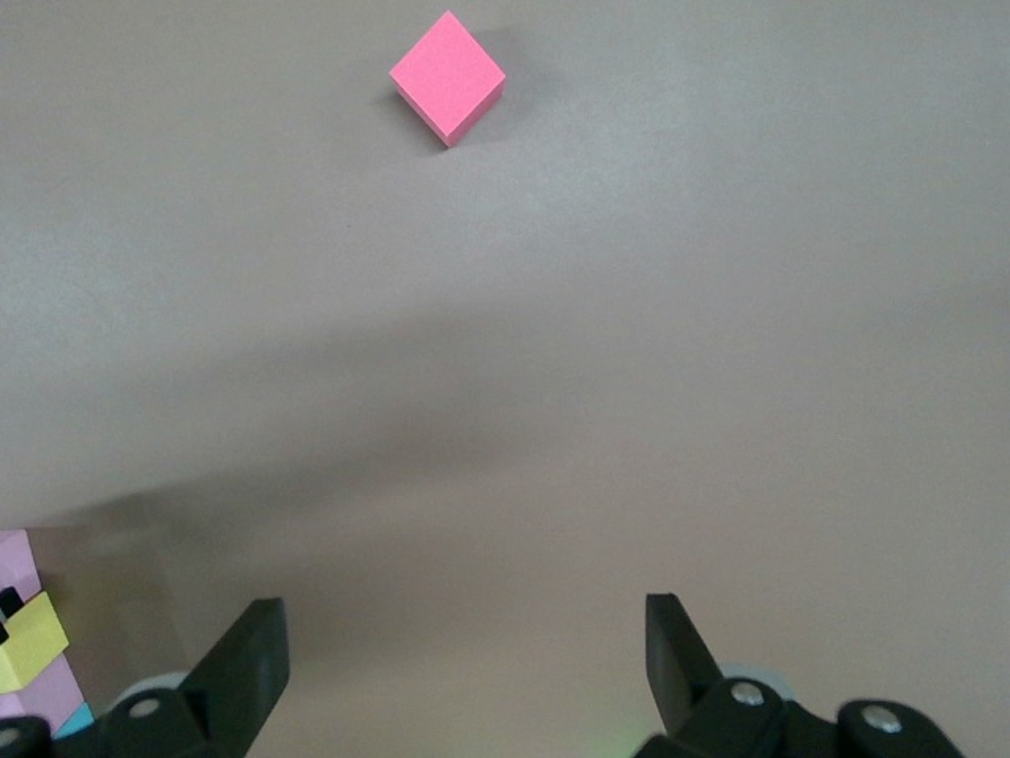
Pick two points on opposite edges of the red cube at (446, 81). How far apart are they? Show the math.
Real size ≈ 6.3 cm
Edges: (417, 111), (482, 46)
Apparent size = √((482 - 417)² + (111 - 46)²) = 92 px
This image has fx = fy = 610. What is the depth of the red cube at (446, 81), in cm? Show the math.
Distance from the camera = focal length · real size / apparent size = 610 · 6.3 / 92 = 41.8 cm
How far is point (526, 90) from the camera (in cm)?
48.6
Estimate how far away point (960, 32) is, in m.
0.488
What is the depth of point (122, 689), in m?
0.593
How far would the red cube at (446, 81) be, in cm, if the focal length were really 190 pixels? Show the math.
Distance from the camera = focal length · real size / apparent size = 190 · 6.3 / 92 = 13.0 cm
